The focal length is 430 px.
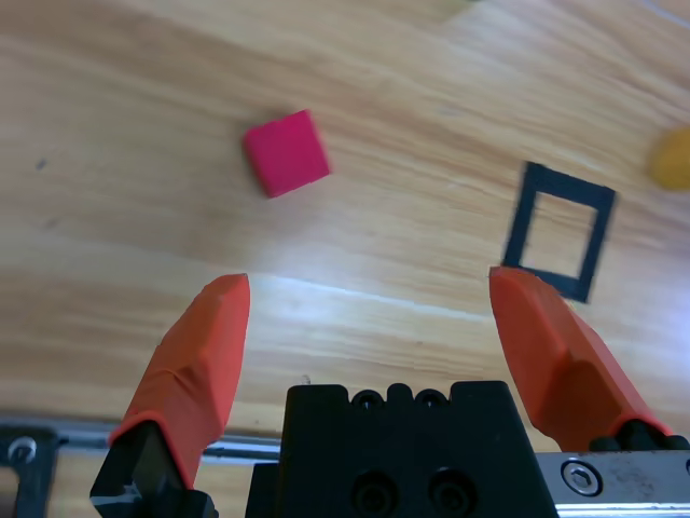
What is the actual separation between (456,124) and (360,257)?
12.3cm

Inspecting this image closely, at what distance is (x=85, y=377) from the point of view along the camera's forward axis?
0.27 m

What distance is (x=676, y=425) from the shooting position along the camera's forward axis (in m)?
0.43

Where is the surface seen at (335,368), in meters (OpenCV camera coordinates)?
(-0.006, 0.079, 0.315)

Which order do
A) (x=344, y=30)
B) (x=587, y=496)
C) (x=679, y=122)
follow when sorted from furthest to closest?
(x=679, y=122), (x=344, y=30), (x=587, y=496)

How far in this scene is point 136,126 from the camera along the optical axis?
256mm

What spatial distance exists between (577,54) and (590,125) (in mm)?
58

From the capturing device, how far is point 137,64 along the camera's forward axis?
0.25m

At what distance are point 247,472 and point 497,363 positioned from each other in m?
0.22

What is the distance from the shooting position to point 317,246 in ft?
0.98

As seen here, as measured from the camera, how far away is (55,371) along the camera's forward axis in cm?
26.0

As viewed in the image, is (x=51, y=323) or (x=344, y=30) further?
(x=344, y=30)

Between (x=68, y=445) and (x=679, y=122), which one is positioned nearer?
(x=68, y=445)

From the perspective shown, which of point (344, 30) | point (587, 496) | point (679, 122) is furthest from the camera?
point (679, 122)

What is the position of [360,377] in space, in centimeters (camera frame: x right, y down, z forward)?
(1.3, 8.7, 32.1)

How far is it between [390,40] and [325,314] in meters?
0.20

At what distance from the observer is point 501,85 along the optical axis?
323 mm

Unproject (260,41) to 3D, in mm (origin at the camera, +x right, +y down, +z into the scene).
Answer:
(-53, -141, 270)

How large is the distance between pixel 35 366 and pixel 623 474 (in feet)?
0.99

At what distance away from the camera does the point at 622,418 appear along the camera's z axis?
0.09 meters

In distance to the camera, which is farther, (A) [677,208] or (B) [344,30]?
(A) [677,208]

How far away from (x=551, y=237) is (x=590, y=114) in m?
0.11

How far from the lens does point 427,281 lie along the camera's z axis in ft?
1.07
